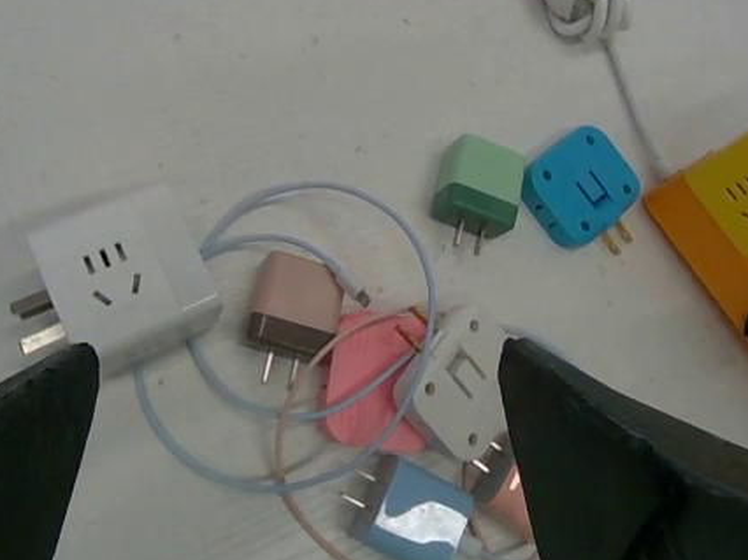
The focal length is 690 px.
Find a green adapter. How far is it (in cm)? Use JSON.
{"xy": [478, 186], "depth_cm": 35.7}
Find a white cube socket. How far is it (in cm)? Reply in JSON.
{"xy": [125, 274], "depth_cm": 26.3}
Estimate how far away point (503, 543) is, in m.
0.343
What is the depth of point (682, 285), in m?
0.413
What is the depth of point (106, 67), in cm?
34.5
